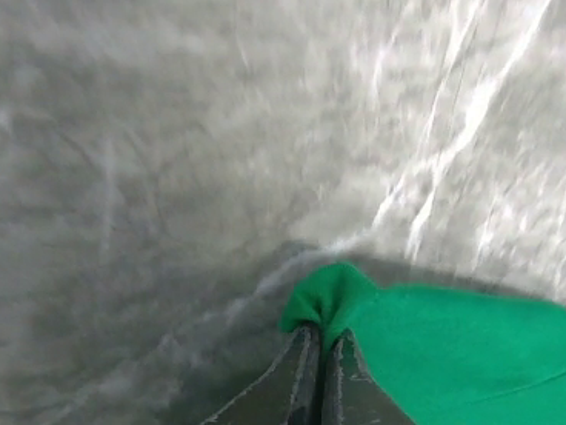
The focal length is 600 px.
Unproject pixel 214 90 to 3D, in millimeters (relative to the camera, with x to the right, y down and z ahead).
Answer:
(-16, -30, 155)

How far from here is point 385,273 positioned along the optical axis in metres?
0.188

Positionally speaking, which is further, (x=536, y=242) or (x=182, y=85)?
(x=536, y=242)

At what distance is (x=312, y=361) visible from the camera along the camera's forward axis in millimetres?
116

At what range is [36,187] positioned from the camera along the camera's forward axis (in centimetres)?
14.0

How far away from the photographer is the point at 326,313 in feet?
0.549

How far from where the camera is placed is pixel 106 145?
146mm

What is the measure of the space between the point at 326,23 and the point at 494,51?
6.4cm

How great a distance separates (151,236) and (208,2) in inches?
2.28

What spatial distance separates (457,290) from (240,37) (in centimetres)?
11.0

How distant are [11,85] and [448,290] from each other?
0.140 metres

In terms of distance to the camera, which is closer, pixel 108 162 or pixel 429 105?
pixel 108 162

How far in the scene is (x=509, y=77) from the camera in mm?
201

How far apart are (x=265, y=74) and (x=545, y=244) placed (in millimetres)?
130

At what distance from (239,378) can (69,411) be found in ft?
0.146

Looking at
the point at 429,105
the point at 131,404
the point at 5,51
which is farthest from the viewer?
the point at 429,105

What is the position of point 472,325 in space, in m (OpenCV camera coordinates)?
(0.067, 0.040, 0.203)

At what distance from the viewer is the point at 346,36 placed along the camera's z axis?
170mm

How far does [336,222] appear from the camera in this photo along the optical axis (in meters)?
0.177

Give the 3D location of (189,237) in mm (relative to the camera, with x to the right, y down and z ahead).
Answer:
(-23, 7, 158)

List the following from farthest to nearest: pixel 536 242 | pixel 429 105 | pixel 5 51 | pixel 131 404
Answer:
pixel 536 242, pixel 429 105, pixel 131 404, pixel 5 51

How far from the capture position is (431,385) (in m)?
0.204
